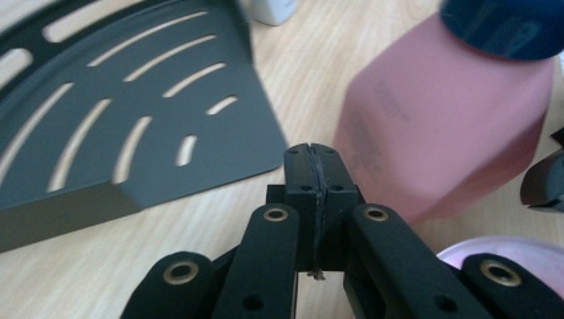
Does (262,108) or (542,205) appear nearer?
(542,205)

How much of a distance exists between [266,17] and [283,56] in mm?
48

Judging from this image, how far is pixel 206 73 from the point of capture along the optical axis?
23.6cm

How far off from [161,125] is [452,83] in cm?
18.2

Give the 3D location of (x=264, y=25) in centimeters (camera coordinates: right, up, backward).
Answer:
(-1.7, 12.6, -27.1)

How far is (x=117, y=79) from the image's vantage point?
9.18 inches

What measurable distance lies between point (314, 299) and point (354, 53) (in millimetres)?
199

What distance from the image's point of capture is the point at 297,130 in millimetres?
207

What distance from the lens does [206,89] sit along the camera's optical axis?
226 mm

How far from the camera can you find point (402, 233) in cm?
6.7

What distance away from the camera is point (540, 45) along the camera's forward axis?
0.084 metres

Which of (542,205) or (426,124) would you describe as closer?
(542,205)

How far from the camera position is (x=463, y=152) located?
10.0 cm

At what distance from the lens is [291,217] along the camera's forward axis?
0.244 ft

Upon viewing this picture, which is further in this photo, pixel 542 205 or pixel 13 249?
pixel 13 249

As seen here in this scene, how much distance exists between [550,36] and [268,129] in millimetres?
151

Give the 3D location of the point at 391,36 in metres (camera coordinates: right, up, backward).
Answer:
(0.100, 0.113, -0.264)

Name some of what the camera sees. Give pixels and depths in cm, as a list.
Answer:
- dark slotted rack [127,113]: 21.4 cm
